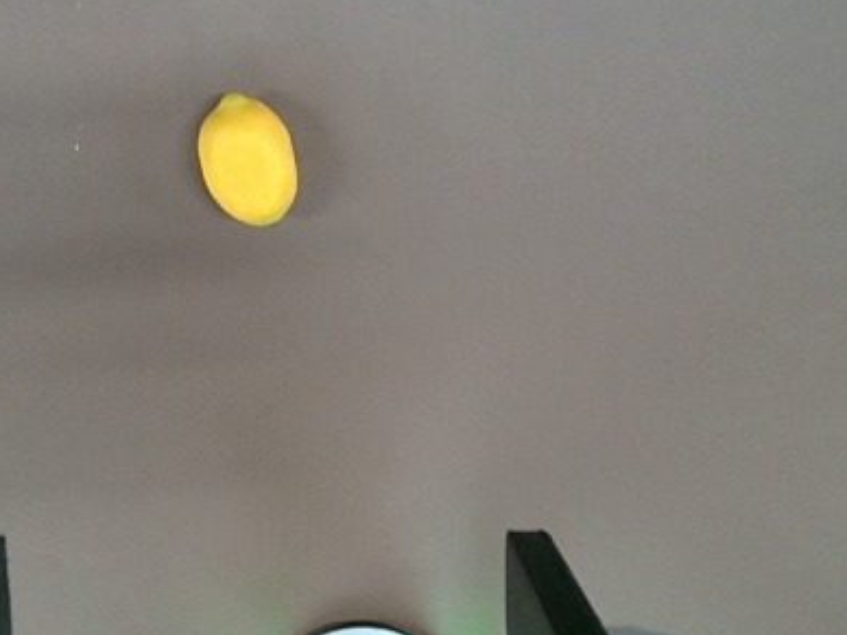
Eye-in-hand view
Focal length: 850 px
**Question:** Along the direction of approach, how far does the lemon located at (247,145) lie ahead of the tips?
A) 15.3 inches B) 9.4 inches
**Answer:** A

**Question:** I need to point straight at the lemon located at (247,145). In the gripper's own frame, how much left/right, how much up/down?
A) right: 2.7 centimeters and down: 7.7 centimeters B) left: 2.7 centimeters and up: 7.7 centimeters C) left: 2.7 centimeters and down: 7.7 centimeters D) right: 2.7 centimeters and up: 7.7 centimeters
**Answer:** B

